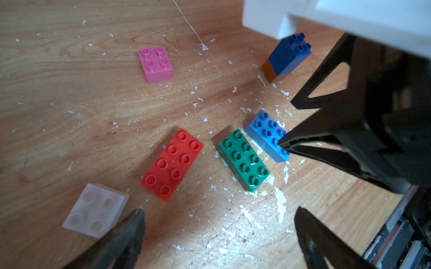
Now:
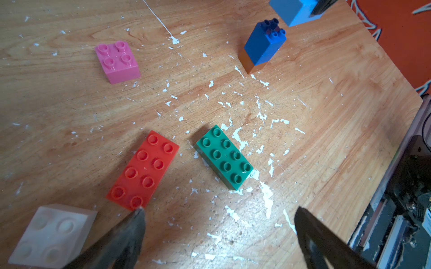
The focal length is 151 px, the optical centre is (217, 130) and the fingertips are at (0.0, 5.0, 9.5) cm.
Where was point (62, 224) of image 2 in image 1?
[104, 200]
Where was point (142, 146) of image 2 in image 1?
[173, 141]
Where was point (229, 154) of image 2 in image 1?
[249, 157]
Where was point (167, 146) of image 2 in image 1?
[194, 143]
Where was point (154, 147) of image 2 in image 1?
[183, 143]
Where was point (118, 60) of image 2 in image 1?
[157, 63]
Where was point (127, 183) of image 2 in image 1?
[158, 173]
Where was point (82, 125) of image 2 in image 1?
[122, 118]
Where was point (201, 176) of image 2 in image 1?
[220, 175]
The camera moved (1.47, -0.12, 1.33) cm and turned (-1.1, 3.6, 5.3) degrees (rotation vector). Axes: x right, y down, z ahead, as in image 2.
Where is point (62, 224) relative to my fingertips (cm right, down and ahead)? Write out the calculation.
Same point in image 1: (104, 200)
Lens distortion: small
With the camera's turn undone = (104, 200) rotated by (1.1, -3.6, -5.3) degrees = (97, 211)
Disparity in x = 97 - 62 = 35 px
Pixels from centre = 97 - 217 = -120 px
Depth = (focal length * move right - pixels from centre * move ahead) / disparity = (151 * 1.47 - (-120) * 1.33) / 35 = (221.97 - (-159.6)) / 35 = 381.57 / 35 = 10.9 cm
Right of the camera: about -11.2 cm
Down from the camera: about 6.4 cm
From the fingertips = (right, down, depth) - fingertips = (-11.2, 6.4, 10.9) - (0.0, 5.0, 9.5) = (-11.2, 1.4, 1.4) cm
Between the fingers? no
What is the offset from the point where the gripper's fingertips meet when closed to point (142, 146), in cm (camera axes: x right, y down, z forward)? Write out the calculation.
Same point in image 1: (173, 141)
Lens distortion: small
With the camera's turn undone = (173, 141) rotated by (1.1, -3.6, -5.3) degrees = (164, 143)
Disparity in x = 164 - 142 = 22 px
Pixels from centre = 164 - 217 = -53 px
Depth = (focal length * move right - pixels from centre * move ahead) / disparity = (151 * 1.47 - (-53) * 1.33) / 22 = (221.97 - (-70.49)) / 22 = 292.46 / 22 = 13.3 cm
Right of the camera = (x - centre x) * depth / focal length = (142 - 217) * 13.3 / 151 = -6.6 cm
Down from the camera = (y - centre y) * depth / focal length = (146 - 130) * 13.3 / 151 = 1.4 cm
From the fingertips = (right, down, depth) - fingertips = (-6.6, 1.4, 13.3) - (0.0, 5.0, 9.5) = (-6.6, -3.6, 3.8) cm
Between the fingers? no
